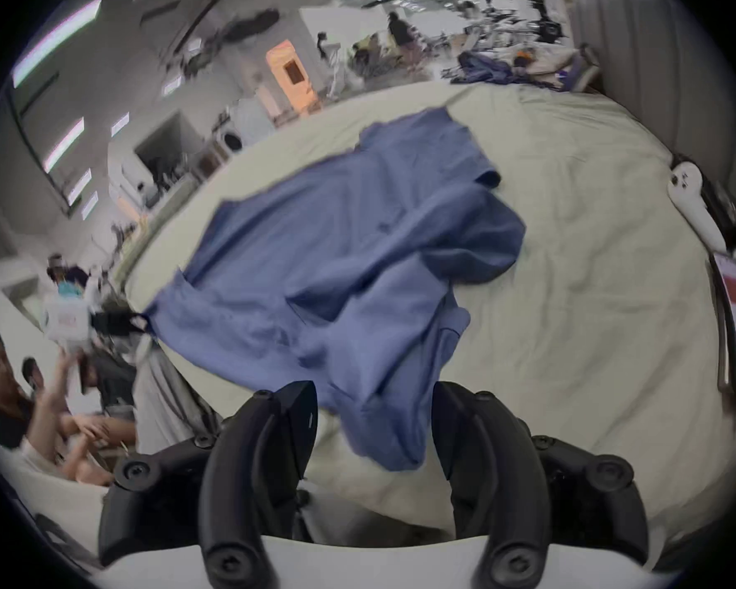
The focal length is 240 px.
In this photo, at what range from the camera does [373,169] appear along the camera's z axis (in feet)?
0.943

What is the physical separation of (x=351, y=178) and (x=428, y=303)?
0.752ft

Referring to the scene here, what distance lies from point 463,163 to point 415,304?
18.5 centimetres

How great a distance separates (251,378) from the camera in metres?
0.186

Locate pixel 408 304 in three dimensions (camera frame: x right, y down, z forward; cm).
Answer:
(2.6, 0.6, 14.9)

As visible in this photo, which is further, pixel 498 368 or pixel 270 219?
pixel 270 219

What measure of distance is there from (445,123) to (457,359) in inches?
14.76

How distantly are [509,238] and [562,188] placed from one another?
106 millimetres

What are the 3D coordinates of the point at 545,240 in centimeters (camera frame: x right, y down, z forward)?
(14.0, -4.1, 14.8)

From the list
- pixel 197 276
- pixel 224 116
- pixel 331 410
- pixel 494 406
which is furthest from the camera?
pixel 224 116

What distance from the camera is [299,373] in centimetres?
17.4

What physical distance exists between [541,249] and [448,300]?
86mm

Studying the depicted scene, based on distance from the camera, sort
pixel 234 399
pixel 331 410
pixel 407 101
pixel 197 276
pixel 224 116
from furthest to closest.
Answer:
pixel 224 116 → pixel 407 101 → pixel 197 276 → pixel 234 399 → pixel 331 410

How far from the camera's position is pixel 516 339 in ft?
0.411

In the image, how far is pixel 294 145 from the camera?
0.578 metres

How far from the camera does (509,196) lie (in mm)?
184

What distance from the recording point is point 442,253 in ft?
0.528

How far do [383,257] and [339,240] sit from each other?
8.1 centimetres

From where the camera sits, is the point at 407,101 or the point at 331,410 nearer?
the point at 331,410

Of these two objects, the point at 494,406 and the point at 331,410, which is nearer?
the point at 494,406

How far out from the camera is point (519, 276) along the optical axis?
14.5 cm

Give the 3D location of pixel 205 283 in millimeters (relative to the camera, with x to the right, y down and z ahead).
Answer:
(-244, -15, 301)

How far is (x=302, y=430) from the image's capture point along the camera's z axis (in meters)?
0.092
